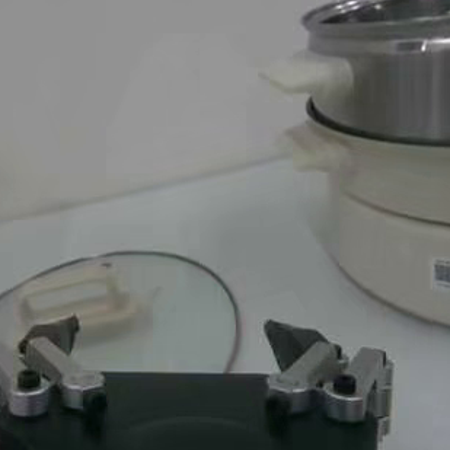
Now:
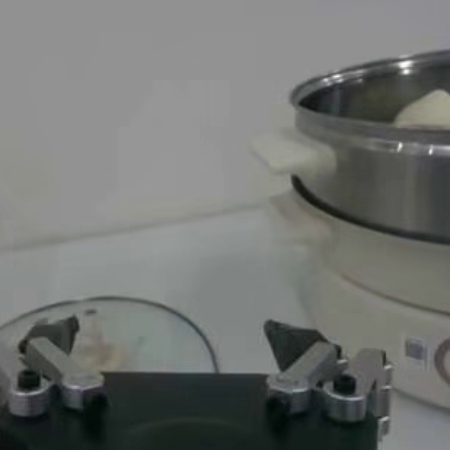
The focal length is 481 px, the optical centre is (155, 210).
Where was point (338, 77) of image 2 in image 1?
[353, 4]
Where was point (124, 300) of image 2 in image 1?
[139, 254]
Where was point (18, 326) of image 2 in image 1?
[33, 285]
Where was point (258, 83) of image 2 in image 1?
[268, 28]
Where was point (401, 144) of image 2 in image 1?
[425, 42]
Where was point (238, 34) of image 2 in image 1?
out of view
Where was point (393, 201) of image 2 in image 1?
[417, 108]
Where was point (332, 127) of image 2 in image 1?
[349, 36]
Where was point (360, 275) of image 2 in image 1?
[384, 199]
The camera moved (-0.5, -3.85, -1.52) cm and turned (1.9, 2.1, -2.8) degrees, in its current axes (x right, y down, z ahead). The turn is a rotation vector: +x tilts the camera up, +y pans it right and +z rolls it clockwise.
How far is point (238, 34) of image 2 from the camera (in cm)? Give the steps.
In image 1: out of view, so can't triangulate
Depth ≈ 64.1 cm
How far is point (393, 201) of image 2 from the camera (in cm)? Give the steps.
In image 1: (417, 108)
Lens distortion: small
With the camera's turn undone = (417, 108) rotated by (-1.9, -2.1, 2.8) degrees = (397, 138)
Disparity in y = 138 - 201 = -63 px
Pixels from centre = 138 - 210 = -72 px
Depth = (focal length · move down - pixels from centre · move ahead) / disparity = (481 · (-3.85) - (-72) · (-1.52)) / (-63) = (-1851.85 - 109.44) / (-63) = -1961.29 / (-63) = 31.1 cm
